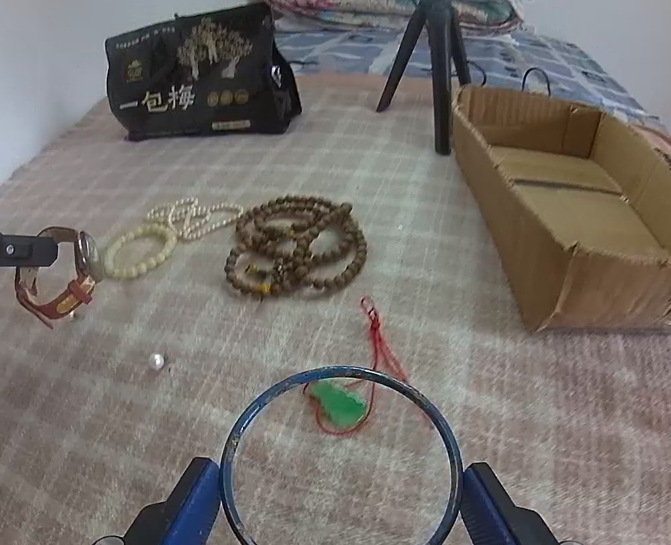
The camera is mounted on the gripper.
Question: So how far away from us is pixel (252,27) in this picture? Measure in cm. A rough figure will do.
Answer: 38 cm

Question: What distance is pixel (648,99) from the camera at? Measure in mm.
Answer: 1281 mm

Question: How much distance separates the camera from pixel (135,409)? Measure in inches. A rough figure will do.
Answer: 8 in

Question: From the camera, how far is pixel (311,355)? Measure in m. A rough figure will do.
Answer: 0.22 m

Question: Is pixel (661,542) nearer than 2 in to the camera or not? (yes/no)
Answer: no

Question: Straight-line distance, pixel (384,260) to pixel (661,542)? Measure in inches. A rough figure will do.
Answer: 9 in

